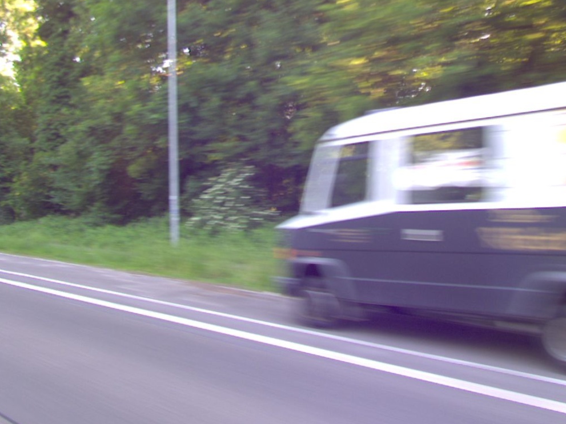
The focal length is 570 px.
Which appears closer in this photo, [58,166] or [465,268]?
[465,268]

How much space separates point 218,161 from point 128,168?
424 cm

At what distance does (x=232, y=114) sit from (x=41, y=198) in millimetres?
14950

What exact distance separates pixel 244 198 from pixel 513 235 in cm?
1428

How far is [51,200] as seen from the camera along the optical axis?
32.3m

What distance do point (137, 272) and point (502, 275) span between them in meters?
9.91

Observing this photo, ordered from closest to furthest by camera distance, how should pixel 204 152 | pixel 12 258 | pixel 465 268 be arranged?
pixel 465 268 → pixel 12 258 → pixel 204 152

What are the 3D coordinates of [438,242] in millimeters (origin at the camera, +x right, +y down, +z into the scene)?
(1619, 311, 5863)

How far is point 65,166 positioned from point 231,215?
12195mm

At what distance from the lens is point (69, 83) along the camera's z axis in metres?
32.1

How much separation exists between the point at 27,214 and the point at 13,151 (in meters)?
3.45

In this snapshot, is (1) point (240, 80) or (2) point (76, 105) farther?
(2) point (76, 105)

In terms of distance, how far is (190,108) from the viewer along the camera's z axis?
2193 cm

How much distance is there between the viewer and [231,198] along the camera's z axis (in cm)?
1955

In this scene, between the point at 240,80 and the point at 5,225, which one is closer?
the point at 240,80

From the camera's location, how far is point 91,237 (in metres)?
23.9

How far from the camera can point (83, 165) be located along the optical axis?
26269 mm

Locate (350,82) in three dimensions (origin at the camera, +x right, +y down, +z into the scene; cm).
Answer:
(169, -313, 1398)

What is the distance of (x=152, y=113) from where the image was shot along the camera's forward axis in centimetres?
2039

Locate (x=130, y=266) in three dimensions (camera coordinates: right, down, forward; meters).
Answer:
(-3.73, 1.30, 14.22)

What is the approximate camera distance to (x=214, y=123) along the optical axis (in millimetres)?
19360

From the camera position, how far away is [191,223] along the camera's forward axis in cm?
2081

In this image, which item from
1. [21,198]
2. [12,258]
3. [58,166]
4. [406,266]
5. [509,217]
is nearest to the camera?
[509,217]
